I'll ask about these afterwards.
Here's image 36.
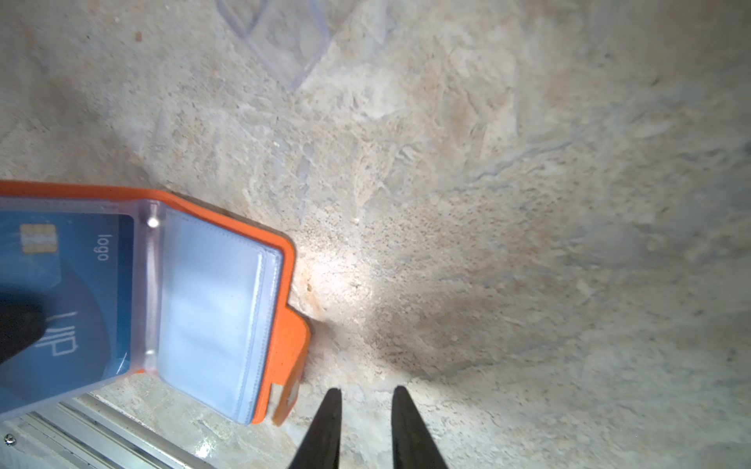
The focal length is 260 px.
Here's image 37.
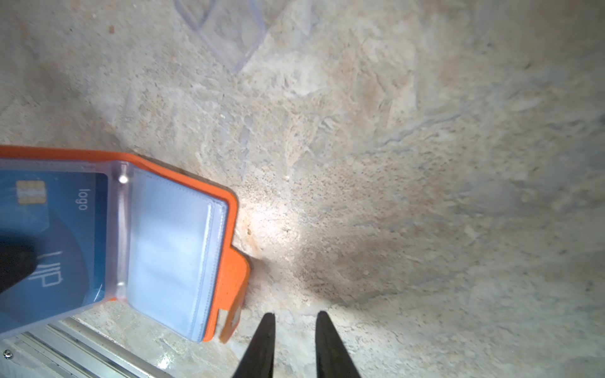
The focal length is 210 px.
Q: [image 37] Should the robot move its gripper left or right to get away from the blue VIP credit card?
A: right
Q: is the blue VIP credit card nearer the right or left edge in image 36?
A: left
